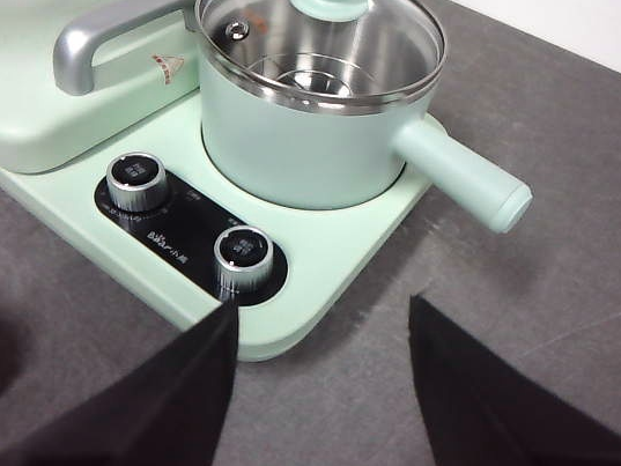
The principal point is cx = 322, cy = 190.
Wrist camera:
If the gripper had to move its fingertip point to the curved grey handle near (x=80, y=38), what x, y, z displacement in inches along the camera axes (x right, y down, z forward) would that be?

(-5.8, -4.8, 7.6)

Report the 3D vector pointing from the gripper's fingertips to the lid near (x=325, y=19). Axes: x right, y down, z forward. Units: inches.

(0.0, -5.1, 7.1)

